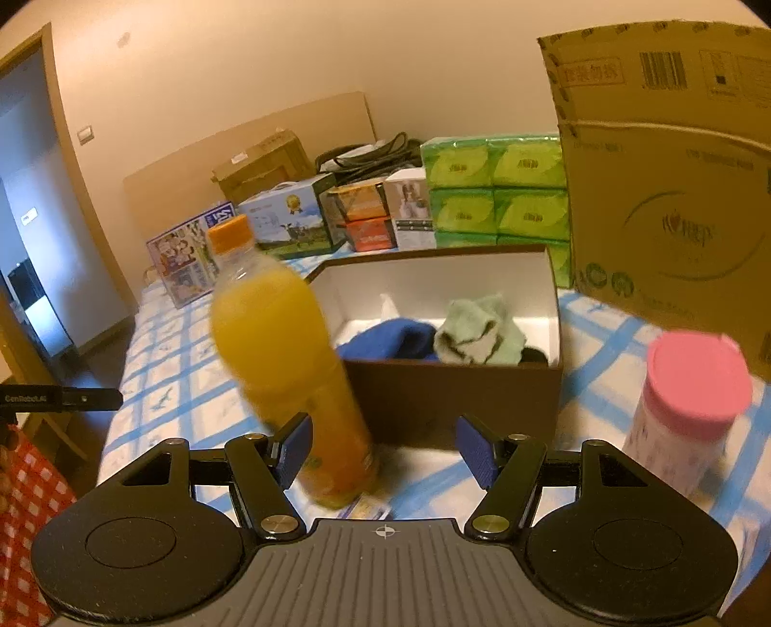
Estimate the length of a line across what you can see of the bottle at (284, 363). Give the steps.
Real size ≈ 7.3 cm
Edge pixels: (240, 383), (330, 343)
Size in pixels = √((330 − 240)² + (383 − 343)²) = 98 px
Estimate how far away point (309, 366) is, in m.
0.251
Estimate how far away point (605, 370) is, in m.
0.371
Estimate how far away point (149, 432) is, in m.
0.483
